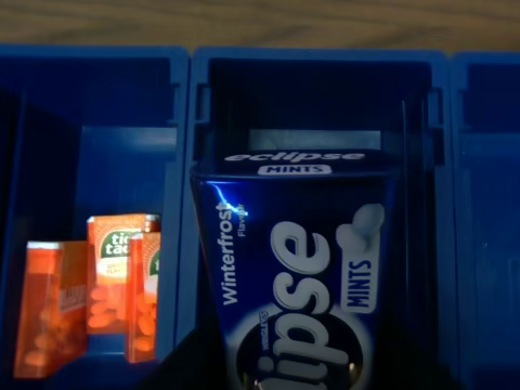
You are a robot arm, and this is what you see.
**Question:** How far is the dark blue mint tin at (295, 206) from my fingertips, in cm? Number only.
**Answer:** 4.6

